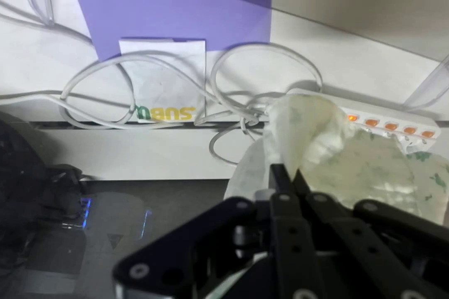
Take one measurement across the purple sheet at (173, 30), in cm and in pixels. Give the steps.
Physical size ≈ 25.8 cm
Endpoints: (89, 30), (270, 30)
Size in the image = 270 - 89 = 181 px
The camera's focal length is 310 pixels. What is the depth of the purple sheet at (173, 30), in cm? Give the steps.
Depth = focal length × physical size / size in the image = 310 × 25.8 / 181 = 44.2 cm
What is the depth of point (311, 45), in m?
0.469
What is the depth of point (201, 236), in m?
0.100
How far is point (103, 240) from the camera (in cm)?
71.9
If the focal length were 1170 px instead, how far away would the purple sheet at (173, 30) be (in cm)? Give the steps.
Depth = focal length × physical size / size in the image = 1170 × 25.8 / 181 = 166.8 cm
